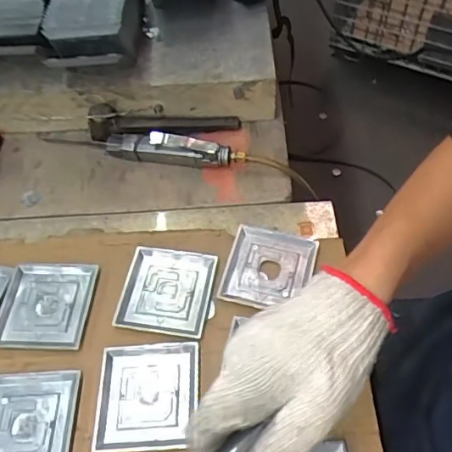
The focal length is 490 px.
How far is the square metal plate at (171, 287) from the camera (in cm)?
51.4
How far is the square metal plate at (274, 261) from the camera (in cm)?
52.8
